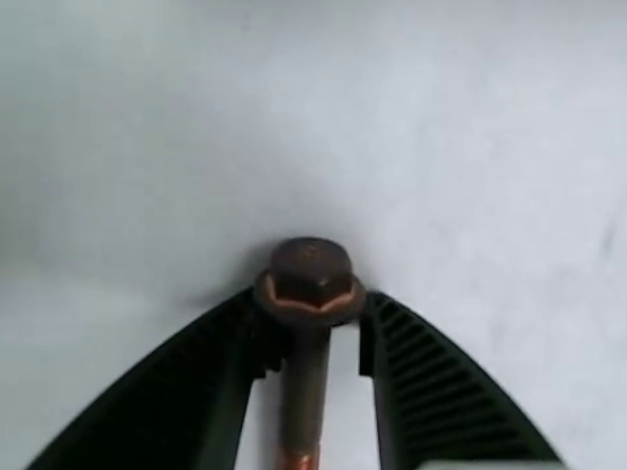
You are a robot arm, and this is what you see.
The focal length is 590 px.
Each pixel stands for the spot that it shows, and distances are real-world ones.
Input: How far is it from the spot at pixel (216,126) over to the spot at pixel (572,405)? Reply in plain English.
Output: The estimated distance from the spot at pixel (572,405) to the spot at pixel (216,126) is 9.9cm.
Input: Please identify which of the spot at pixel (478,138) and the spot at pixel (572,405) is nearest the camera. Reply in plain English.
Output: Of the spot at pixel (478,138) and the spot at pixel (572,405), the one in front from the camera's view is the spot at pixel (478,138).
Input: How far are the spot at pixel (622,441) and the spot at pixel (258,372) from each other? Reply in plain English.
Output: The distance separating the spot at pixel (622,441) and the spot at pixel (258,372) is roughly 8.7cm.
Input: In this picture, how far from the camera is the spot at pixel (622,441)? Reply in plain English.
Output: From the lens, the spot at pixel (622,441) is about 13.9cm away.
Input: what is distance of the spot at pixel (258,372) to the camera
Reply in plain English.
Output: From the lens, the spot at pixel (258,372) is about 12.1cm away.
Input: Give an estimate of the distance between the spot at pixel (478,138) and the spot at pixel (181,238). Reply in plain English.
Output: Taking depth into account, the spot at pixel (478,138) and the spot at pixel (181,238) are 6.2cm apart.
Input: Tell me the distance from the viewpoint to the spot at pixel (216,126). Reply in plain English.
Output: The distance between the lens and the spot at pixel (216,126) is 11.1cm.
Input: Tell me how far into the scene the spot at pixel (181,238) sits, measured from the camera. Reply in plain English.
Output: The distance between the lens and the spot at pixel (181,238) is 11.9cm.
